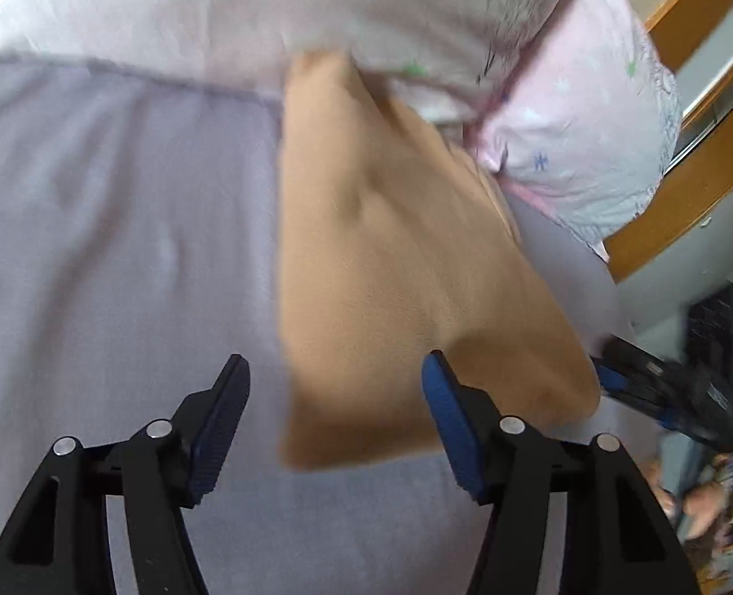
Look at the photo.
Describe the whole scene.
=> A tan piece of cloth lies on a greyish-purple sheet, with pale patterned pillows behind it. Black gripper fingers with blue inner pads reach in from the bottom, and another dark gripper is at the right, near part of a person's hand. Some wood trim shows in the upper right.
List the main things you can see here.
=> Tan cloth, sheet, pillows, gripper fingers, second gripper, part of a hand
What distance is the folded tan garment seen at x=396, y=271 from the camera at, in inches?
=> 5.8 inches.
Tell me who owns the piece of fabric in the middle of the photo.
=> Can't tell from the photo.
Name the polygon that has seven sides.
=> A heptagon
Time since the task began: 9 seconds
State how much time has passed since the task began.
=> 9 seconds have passed since the task began.
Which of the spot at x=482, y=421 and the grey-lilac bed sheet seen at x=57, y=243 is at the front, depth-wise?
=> The spot at x=482, y=421.
